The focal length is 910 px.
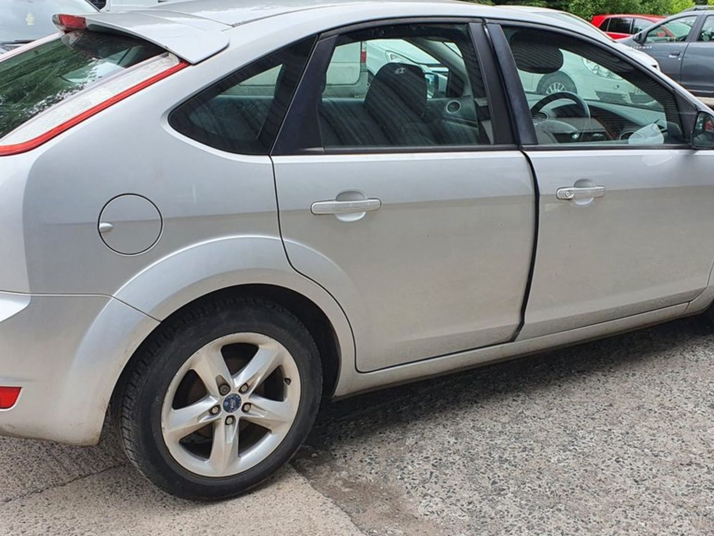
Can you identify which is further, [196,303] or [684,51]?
[684,51]

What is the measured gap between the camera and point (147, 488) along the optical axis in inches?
114

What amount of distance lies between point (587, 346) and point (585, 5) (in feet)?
71.2

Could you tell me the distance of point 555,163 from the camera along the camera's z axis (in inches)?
130

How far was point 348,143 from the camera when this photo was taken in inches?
114

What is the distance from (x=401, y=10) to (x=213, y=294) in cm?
122

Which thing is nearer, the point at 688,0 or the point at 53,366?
the point at 53,366

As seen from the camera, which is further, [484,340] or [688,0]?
[688,0]

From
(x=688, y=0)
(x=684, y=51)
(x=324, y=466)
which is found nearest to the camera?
(x=324, y=466)

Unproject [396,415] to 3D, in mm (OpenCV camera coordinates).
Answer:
(150, 554, 3448)

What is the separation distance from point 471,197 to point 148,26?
121 cm

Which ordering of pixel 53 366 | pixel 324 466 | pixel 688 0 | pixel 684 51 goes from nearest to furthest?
pixel 53 366 < pixel 324 466 < pixel 684 51 < pixel 688 0

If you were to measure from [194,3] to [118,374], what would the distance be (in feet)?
5.12

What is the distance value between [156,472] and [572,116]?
2017 mm

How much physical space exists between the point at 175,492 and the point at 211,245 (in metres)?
0.76

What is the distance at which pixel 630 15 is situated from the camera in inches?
779

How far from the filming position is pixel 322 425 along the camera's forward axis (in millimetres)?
3348

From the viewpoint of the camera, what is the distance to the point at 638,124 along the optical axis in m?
3.70

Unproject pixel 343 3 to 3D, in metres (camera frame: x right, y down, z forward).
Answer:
(-0.05, -0.93, 3.13)

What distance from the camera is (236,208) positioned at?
104 inches

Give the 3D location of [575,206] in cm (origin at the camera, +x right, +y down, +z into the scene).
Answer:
(81, -23, 335)

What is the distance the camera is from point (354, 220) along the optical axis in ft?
9.34

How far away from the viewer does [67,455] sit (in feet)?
9.99
